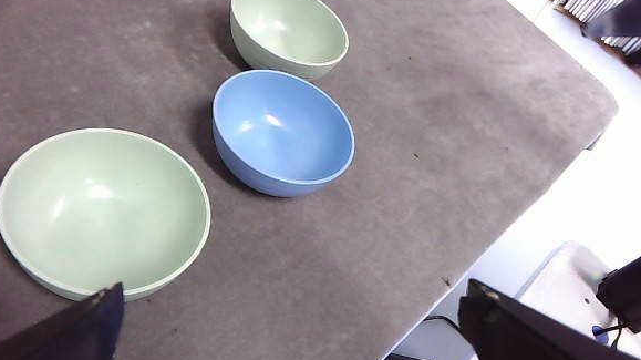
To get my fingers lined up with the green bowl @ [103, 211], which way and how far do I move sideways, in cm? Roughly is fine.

15 left

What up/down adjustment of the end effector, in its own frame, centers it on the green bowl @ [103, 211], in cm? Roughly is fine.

8 down

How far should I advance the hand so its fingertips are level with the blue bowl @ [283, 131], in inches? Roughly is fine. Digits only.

16

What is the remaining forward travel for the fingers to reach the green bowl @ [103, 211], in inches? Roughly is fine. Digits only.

10

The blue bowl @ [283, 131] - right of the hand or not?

no

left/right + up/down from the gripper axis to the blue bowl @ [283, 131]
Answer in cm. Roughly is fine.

1 left, 5 down

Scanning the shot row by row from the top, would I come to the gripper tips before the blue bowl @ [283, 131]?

no

